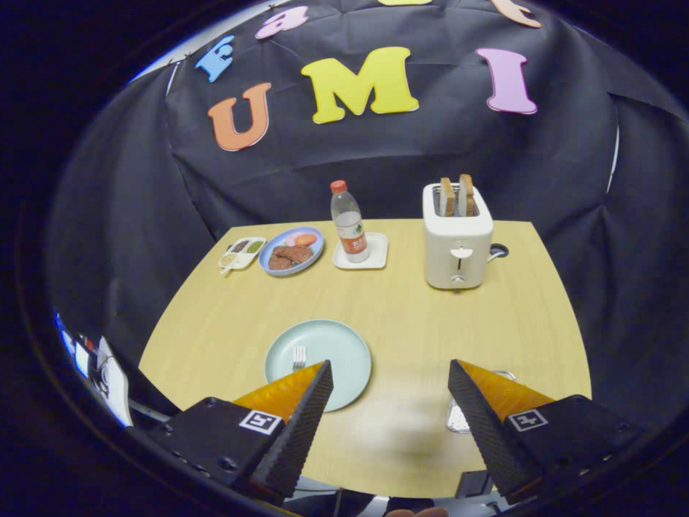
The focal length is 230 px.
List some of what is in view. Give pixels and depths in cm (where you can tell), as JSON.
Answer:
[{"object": "wooden table", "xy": [393, 304], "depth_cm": 46.6}, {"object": "water bottle", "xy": [348, 229]}, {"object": "pale green plate", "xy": [328, 345], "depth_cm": 41.4}, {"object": "white toaster", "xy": [457, 249], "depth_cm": 36.7}, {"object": "small divided dish", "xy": [242, 252], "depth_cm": 74.2}, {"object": "wire cutlery holder", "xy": [457, 418]}]

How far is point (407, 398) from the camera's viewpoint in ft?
0.97

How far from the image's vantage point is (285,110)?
632mm

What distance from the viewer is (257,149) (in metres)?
0.76

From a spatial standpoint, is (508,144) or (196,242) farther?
(196,242)

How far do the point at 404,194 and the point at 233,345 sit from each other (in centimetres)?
71.7

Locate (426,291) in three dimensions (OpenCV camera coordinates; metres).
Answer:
(0.172, 0.081, 0.469)

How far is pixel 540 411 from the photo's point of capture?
4.6 centimetres

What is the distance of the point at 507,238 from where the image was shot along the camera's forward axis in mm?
530

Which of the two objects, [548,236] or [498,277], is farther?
[548,236]

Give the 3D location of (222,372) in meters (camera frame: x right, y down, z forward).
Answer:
(-0.288, 0.275, 0.401)

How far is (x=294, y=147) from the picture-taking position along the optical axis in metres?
0.73

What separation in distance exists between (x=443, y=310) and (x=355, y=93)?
73.7cm

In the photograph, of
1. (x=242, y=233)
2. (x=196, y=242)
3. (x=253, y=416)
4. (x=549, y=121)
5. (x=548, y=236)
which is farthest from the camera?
(x=196, y=242)

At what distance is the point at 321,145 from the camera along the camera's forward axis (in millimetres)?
703

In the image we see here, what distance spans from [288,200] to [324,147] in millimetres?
284

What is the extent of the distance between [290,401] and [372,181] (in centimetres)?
76.5

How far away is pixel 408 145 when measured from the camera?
0.63m
